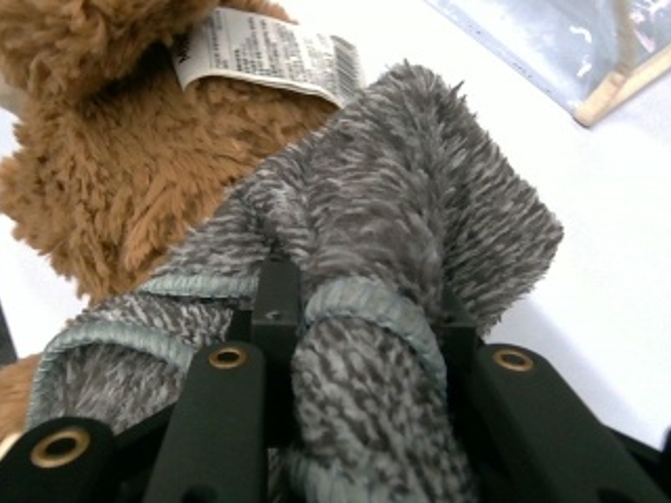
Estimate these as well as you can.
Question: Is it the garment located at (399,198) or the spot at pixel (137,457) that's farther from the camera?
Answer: The garment located at (399,198) sits farther back.

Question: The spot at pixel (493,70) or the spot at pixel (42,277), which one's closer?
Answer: Closer: the spot at pixel (42,277)

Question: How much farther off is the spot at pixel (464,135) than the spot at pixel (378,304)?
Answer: I'd say 1.2 in.

